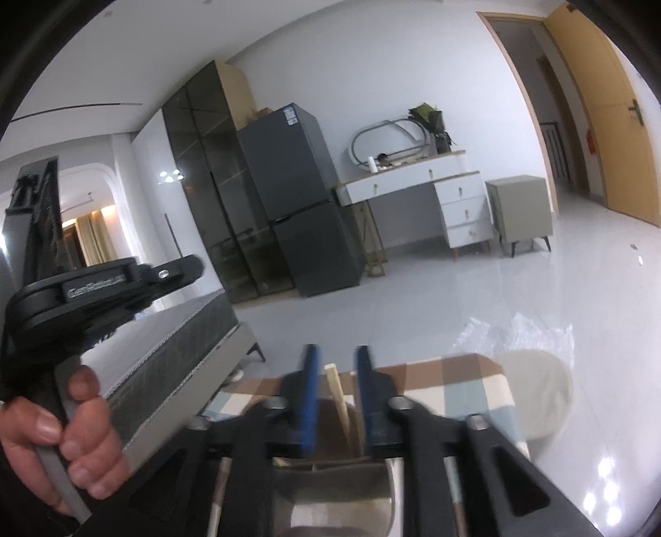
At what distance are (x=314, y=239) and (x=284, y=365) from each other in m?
0.919

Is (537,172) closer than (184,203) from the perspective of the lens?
Yes

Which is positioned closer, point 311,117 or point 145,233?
point 311,117

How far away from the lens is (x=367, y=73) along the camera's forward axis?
1553 millimetres

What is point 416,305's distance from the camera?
1316mm

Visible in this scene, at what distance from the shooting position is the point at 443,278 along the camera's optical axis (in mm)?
1483

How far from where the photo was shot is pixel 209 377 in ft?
3.037

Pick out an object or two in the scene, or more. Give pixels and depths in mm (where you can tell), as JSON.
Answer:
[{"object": "holder", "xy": [331, 483], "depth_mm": 147}, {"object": "pale wooden chopstick", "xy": [341, 401]}, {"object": "round pale stool", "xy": [537, 397], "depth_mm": 371}]

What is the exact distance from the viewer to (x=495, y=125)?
146.0 centimetres

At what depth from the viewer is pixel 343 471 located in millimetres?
140

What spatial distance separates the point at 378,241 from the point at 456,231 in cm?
71.5

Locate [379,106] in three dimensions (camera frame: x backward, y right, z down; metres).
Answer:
(-1.667, 0.345, -1.463)

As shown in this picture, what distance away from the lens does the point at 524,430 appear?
326mm

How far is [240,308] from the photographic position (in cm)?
228.9

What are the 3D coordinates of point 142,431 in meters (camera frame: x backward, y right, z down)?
(-0.572, -0.658, 0.488)

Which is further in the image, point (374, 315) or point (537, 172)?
point (537, 172)

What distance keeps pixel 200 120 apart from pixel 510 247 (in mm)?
2711

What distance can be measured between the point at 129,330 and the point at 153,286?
1.714 m
